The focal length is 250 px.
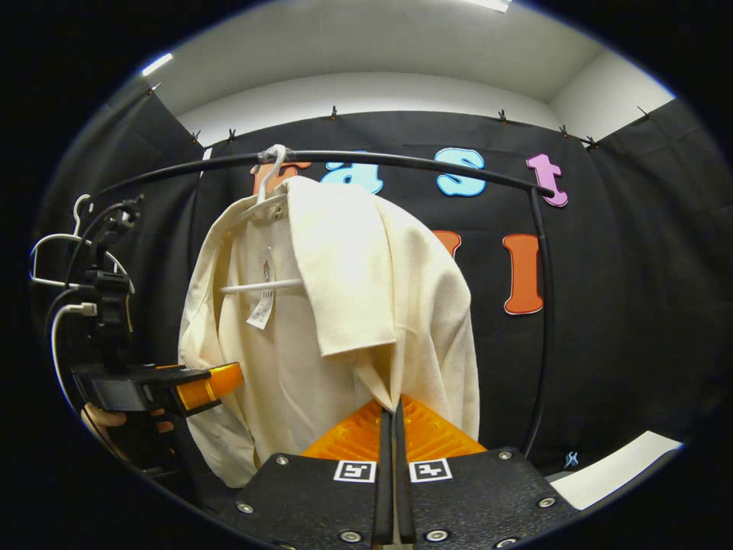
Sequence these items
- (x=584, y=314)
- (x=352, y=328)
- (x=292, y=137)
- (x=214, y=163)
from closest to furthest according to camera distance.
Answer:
1. (x=352, y=328)
2. (x=214, y=163)
3. (x=584, y=314)
4. (x=292, y=137)

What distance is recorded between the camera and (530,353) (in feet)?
2.411

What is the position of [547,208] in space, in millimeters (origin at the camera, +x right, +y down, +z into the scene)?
(799, -346, 830)

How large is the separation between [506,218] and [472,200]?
16.0 cm

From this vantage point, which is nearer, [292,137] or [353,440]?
[353,440]

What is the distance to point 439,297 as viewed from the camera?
0.515 ft

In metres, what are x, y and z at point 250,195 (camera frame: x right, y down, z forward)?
(-0.525, -0.402, 0.947)

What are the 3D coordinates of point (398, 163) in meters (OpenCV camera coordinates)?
(0.042, -0.181, 0.315)

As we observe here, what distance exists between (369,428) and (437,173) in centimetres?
101.3

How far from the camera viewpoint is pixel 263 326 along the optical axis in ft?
0.777

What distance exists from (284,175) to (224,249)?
825mm

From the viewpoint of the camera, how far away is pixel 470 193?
2.813 feet

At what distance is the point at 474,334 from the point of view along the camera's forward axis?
764 mm

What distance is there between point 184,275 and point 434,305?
3.566ft

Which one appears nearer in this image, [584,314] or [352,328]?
[352,328]

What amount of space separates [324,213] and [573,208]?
1244 millimetres

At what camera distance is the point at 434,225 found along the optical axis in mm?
835

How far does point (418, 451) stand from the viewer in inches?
2.99

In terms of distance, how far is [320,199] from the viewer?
182mm

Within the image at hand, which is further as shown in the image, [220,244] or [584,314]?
[584,314]

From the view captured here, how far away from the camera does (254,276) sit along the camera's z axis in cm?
26.6

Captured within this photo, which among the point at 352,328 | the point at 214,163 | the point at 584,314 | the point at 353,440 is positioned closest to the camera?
the point at 353,440

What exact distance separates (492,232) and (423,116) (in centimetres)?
80.1
